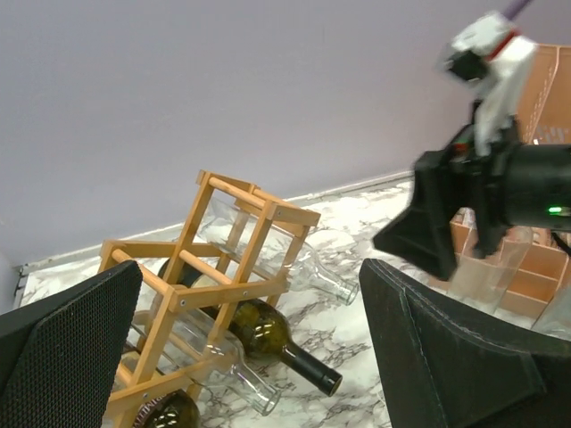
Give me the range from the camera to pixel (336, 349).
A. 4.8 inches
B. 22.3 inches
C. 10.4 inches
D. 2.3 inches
B. 22.3 inches
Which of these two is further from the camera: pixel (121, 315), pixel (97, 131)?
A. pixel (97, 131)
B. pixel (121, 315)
A. pixel (97, 131)
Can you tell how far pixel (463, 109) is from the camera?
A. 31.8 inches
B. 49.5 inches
A. 31.8 inches
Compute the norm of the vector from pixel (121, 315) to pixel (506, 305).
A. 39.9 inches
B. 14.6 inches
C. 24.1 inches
C. 24.1 inches
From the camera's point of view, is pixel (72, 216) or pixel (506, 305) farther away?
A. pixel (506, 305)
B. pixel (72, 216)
B. pixel (72, 216)
